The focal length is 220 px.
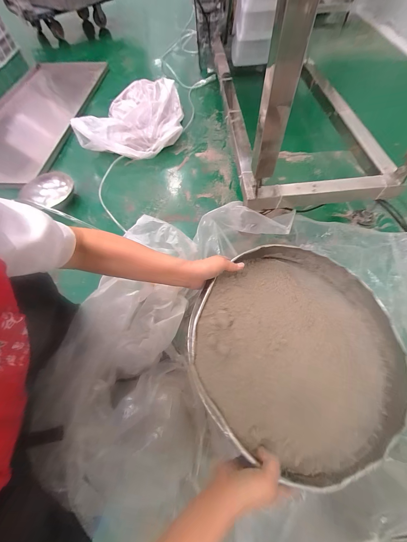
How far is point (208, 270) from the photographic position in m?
0.40

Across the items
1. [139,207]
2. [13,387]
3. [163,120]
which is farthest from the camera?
[163,120]

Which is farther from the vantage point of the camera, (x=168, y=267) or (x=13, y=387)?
(x=168, y=267)

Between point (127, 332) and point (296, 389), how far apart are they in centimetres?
37.7

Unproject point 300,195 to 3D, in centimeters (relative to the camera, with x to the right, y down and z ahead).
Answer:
(28.0, -22.0, 62.8)

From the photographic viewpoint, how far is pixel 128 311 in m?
0.49

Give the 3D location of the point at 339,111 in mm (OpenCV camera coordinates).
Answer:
(513, -601, 816)

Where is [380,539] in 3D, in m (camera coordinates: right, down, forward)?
(0.276, 0.419, 0.336)

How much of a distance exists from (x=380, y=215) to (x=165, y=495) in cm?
103.3

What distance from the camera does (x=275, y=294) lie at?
45.8cm

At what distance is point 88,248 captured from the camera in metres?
0.36

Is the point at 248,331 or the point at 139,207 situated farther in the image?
the point at 139,207

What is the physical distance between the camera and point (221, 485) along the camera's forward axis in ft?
0.98

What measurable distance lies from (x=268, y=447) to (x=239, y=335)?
0.16 m

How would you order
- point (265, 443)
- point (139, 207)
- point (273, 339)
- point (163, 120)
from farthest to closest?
point (163, 120) → point (139, 207) → point (273, 339) → point (265, 443)

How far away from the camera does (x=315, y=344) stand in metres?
0.41

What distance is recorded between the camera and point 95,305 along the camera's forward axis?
0.48 m

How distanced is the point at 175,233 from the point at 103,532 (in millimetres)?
587

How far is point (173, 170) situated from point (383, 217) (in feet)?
2.77

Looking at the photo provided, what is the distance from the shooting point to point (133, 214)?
2.793 ft

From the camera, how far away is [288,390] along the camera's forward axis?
36.5 centimetres

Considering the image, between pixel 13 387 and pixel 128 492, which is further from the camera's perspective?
pixel 128 492

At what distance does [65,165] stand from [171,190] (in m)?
0.57
